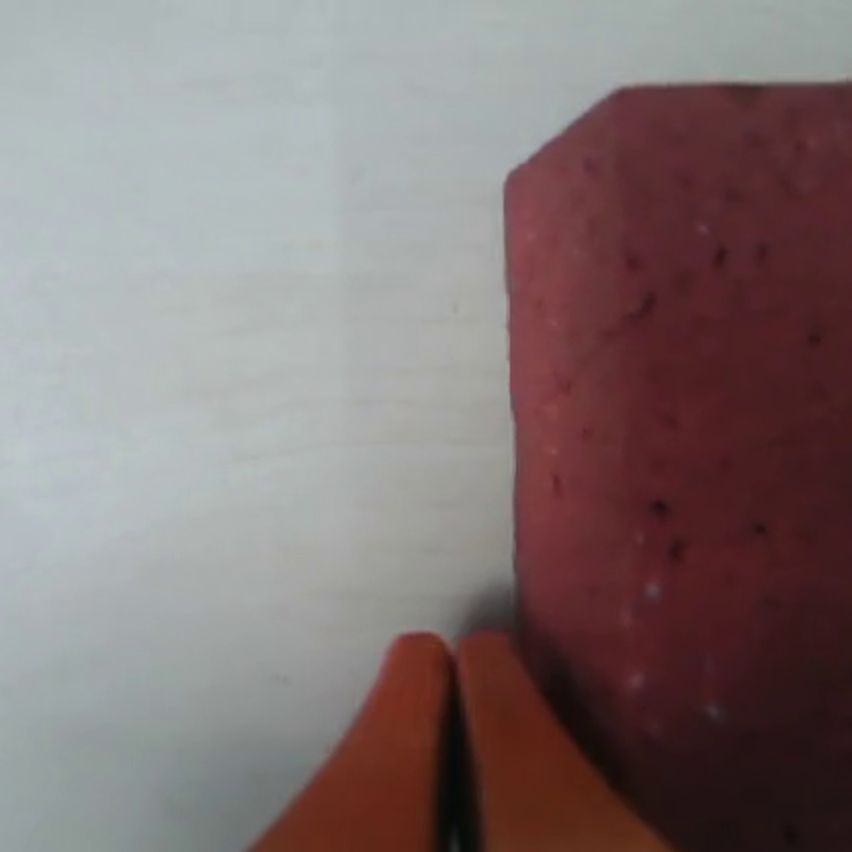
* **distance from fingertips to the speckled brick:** 6.1 cm.
